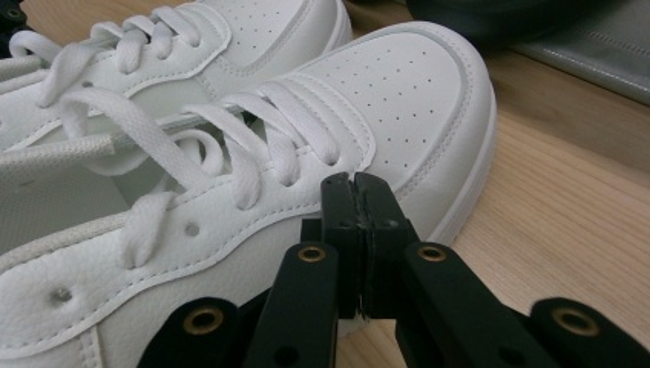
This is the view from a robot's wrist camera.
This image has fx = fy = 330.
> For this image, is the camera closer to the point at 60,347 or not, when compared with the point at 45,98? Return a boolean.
true
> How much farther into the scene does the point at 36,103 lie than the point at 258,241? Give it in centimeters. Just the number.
3.3
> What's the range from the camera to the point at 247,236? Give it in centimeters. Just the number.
9.2
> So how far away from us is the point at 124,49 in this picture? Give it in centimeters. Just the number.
14.1
